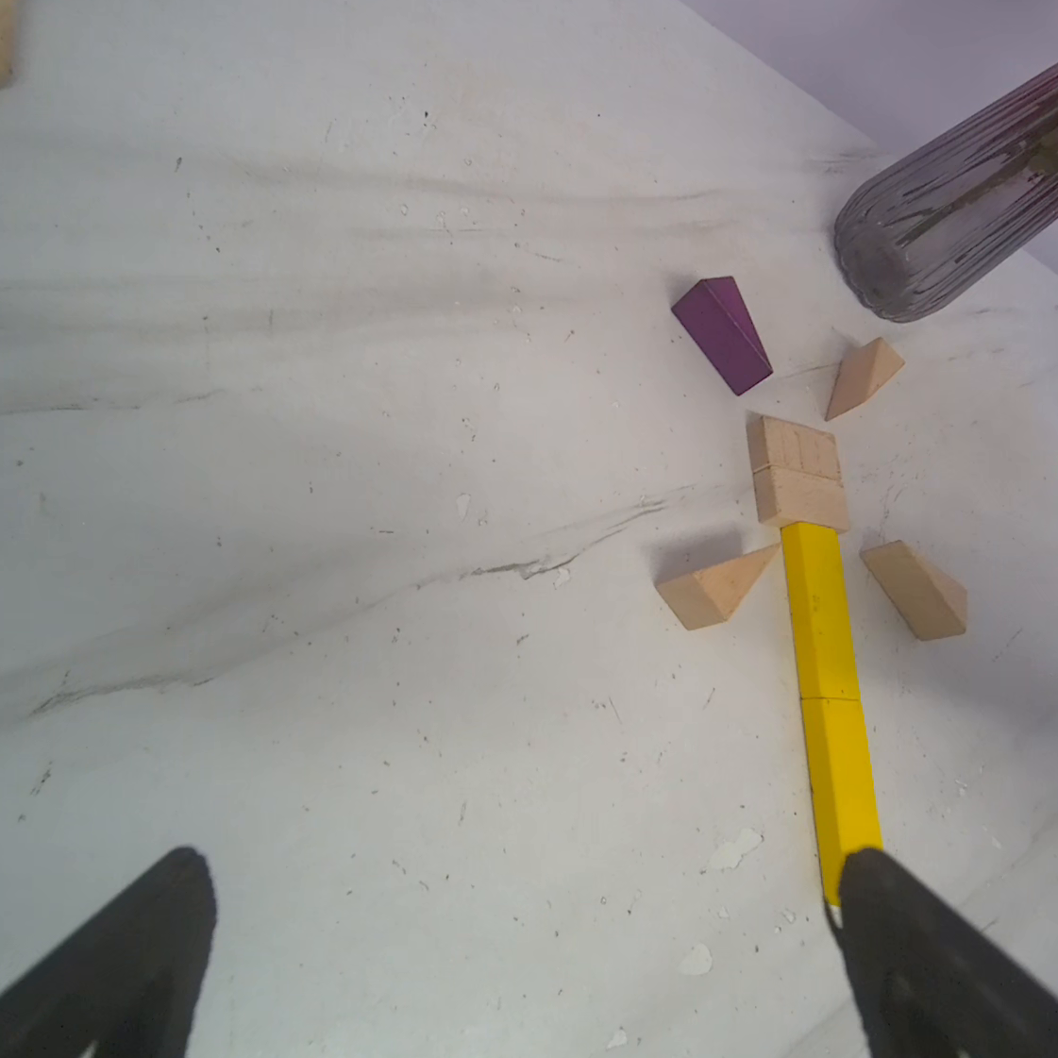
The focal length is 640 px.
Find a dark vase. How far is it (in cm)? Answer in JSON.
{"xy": [959, 205], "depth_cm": 42.2}
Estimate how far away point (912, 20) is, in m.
0.476
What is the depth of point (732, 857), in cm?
28.7
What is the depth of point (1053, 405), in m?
0.554
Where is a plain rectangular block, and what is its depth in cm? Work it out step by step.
Position in the image: (713, 310)
Opposite edges: (695, 285), (764, 379)
Apparent size = sqrt((764 - 695)^2 + (379 - 285)^2) = 117 px
True size ≈ 6.2 cm
Distance = focal length * true size / apparent size = 640 * 6.2 / 117 = 33.9 cm
